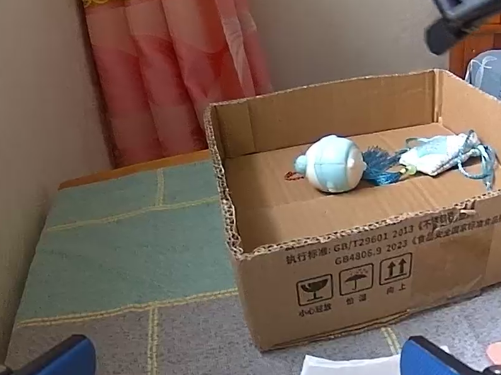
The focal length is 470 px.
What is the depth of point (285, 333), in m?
0.273
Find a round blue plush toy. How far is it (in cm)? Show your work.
Position in the image: (332, 165)
Opposite edges: (313, 144), (353, 188)
Span in pixels = sqrt((353 - 313)^2 + (188 - 144)^2) = 59 px
Real span ≈ 4.8 cm
Depth = focal length * real span / span in pixels = 470 * 4.8 / 59 = 38.2 cm
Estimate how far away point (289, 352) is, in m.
0.278
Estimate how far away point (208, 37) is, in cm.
82.8
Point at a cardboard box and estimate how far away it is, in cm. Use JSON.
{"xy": [321, 264], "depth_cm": 24.6}
